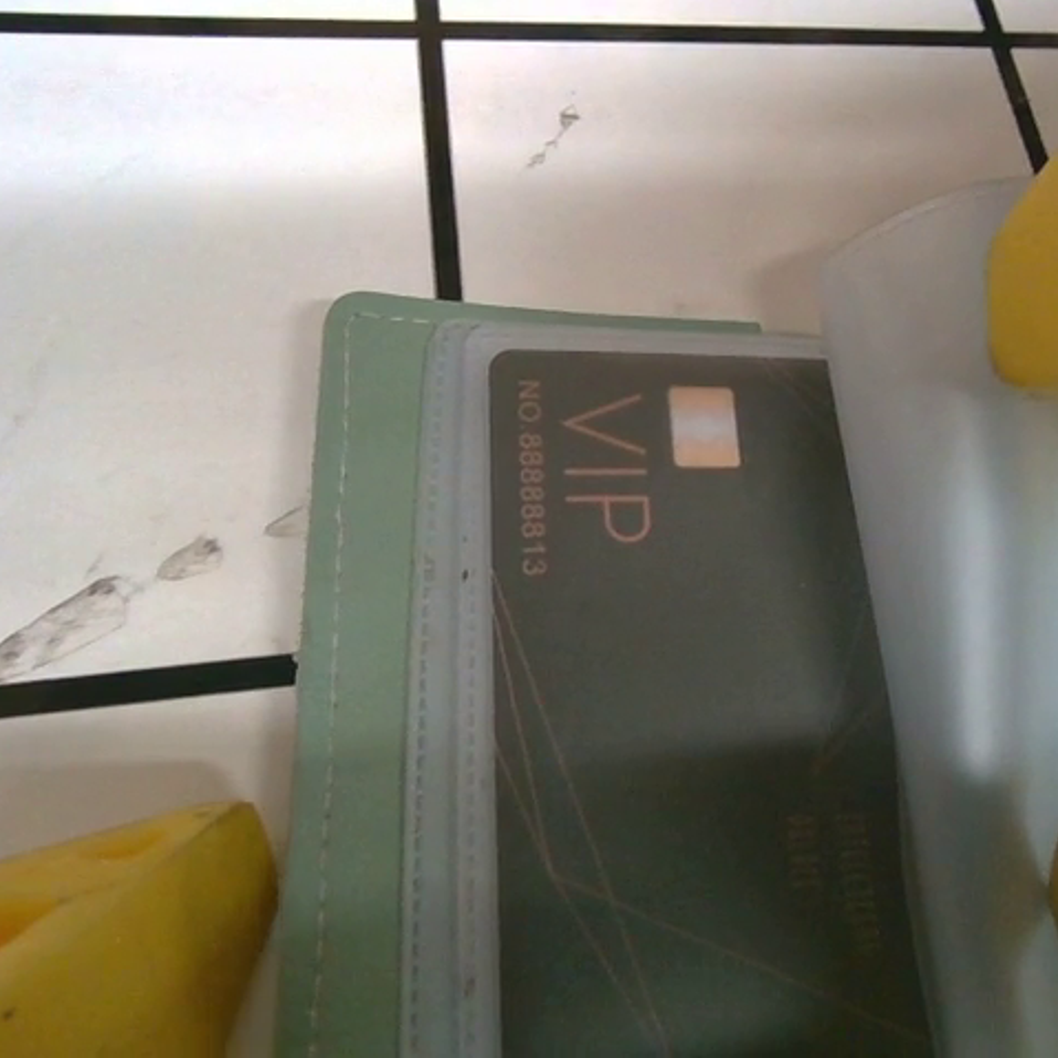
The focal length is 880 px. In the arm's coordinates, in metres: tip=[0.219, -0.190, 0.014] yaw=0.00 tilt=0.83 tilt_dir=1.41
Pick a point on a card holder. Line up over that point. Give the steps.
Card holder: at (367, 663)
Spot straight below the gripper: (660, 851)
Error right in the image ≈ -0.032 m
Error up in the image ≈ 0.019 m
Image right, in the arm's axes = (cos(yaw), sin(yaw)) = (cos(0.00), sin(0.00)) = (1.000, 0.000)
Image up, in the arm's axes = (-sin(yaw), cos(yaw)) = (0.000, 1.000)
Move = error right × image right + error up × image up = -0.032 × (1.000, 0.000) + 0.019 × (0.000, 1.000) = (-0.032, 0.019) m
New position = tip + move = (0.219, -0.190) + (-0.032, 0.019) = (0.187, -0.171) m
Length of the move = √((-0.032)² + 0.019²) = 0.037 m
Lined up already (within 0.02 m)? 0.037 ≥ 0.02, so no
